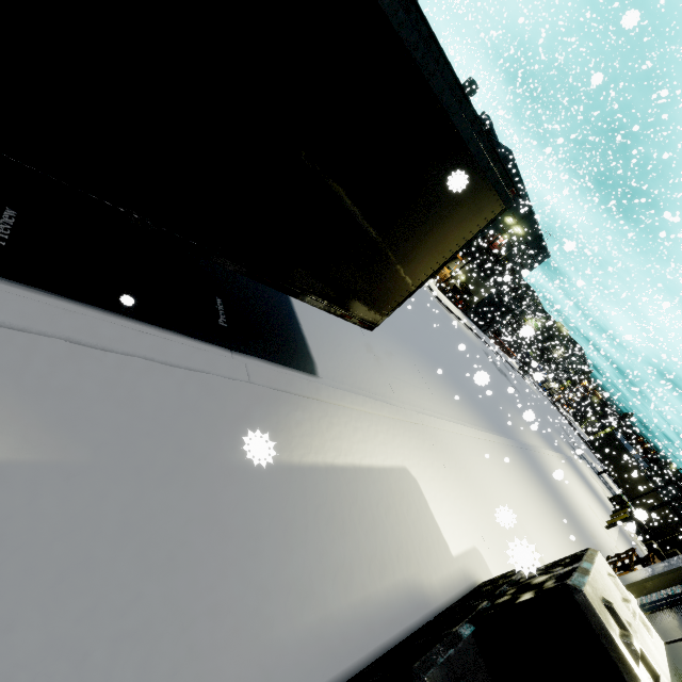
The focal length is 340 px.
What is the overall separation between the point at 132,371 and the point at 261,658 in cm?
259

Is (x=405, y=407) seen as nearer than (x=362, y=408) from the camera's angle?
No

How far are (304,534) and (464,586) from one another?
3.19 metres

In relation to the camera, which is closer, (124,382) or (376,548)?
(124,382)

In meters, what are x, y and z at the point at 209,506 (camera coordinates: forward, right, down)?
(2.97, -1.15, 1.44)

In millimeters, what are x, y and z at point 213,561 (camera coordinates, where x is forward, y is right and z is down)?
(2721, -1016, 1756)

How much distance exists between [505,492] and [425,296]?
64.9 feet

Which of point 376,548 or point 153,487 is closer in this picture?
point 153,487

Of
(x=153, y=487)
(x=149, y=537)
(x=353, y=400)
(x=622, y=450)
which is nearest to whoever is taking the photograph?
(x=149, y=537)

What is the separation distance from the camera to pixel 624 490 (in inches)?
1447

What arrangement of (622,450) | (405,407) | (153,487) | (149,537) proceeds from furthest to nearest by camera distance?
(622,450), (405,407), (153,487), (149,537)

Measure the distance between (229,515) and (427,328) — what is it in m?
16.8

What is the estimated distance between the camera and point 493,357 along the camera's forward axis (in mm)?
39438

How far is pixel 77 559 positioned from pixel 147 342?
6.55ft

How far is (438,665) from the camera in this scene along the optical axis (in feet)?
8.07

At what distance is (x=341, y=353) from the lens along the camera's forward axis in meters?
7.90

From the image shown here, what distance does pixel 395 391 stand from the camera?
29.3ft

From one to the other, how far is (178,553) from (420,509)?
160 inches

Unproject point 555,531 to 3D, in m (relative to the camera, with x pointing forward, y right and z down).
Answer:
(10.84, 6.83, 6.05)

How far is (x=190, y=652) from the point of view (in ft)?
7.36

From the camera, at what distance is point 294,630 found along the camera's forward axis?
2846 millimetres

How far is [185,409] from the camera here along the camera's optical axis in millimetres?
3426

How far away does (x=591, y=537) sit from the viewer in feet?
47.3
